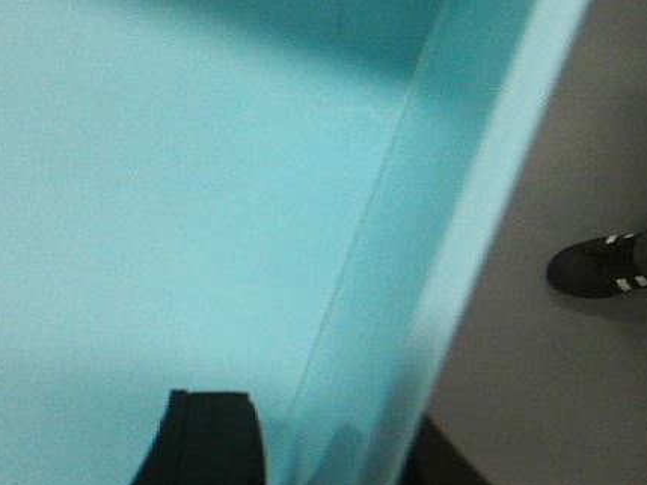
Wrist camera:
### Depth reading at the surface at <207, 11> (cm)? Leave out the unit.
19.1

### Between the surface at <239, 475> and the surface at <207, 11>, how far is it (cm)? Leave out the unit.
13.5

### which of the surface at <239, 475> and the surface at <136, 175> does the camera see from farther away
surface at <136, 175>

